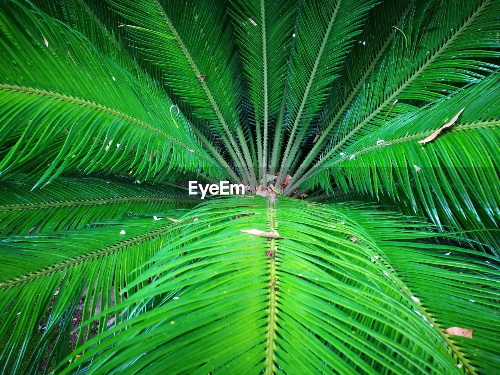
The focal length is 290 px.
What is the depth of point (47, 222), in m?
0.579
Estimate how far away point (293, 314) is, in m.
0.330
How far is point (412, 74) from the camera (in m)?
0.702
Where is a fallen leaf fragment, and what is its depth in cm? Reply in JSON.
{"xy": [442, 128], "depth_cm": 47.3}
